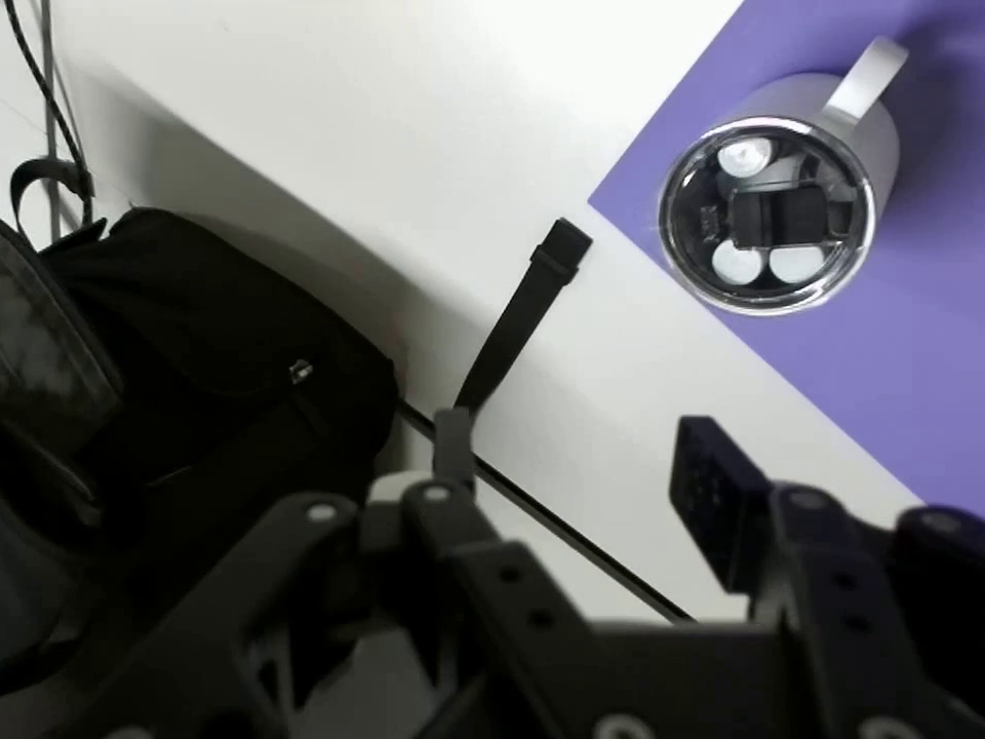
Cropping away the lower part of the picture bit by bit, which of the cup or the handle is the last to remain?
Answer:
The handle
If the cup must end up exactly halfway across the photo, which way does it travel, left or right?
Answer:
Left
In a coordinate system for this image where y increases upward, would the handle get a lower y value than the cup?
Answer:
No
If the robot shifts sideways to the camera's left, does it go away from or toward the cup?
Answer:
Away from
